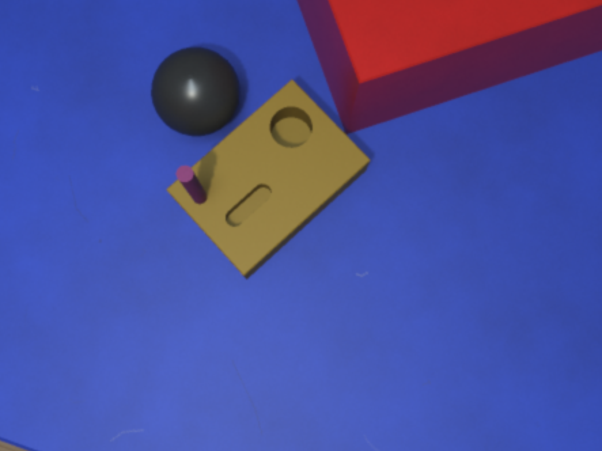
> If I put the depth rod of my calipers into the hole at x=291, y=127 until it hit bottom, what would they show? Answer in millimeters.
18 mm
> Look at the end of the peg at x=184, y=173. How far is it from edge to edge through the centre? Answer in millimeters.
7 mm
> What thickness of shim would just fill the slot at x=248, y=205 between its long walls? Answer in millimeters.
8 mm
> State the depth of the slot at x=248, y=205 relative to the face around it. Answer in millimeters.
9 mm
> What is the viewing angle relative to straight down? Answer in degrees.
8 deg
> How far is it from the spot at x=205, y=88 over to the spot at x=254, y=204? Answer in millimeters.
59 mm
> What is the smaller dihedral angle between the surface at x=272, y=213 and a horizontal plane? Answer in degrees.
0 deg
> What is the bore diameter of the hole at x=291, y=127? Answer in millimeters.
20 mm
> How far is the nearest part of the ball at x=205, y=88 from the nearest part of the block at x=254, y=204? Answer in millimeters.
6 mm
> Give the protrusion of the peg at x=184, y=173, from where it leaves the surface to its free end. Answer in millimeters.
51 mm
